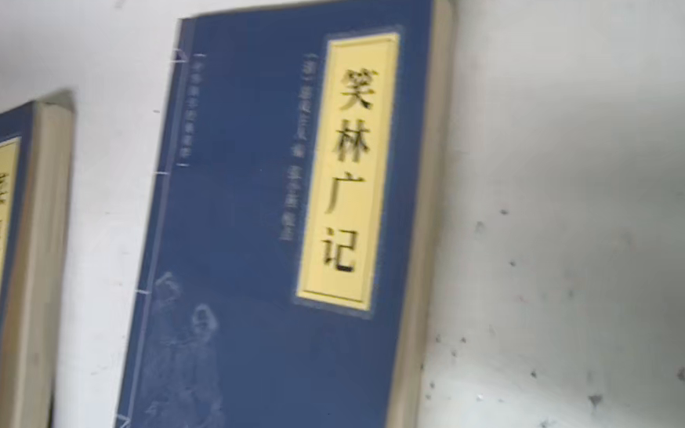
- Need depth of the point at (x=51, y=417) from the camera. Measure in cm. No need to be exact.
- The camera is 26 cm from the point at (x=51, y=417).
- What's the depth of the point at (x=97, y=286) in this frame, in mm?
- Approximately 259 mm.
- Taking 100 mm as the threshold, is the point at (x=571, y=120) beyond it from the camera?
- yes
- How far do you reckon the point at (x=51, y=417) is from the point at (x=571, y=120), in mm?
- Around 261 mm.
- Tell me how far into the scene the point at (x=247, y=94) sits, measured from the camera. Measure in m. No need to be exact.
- Looks like 0.22 m.
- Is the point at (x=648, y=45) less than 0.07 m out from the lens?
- no
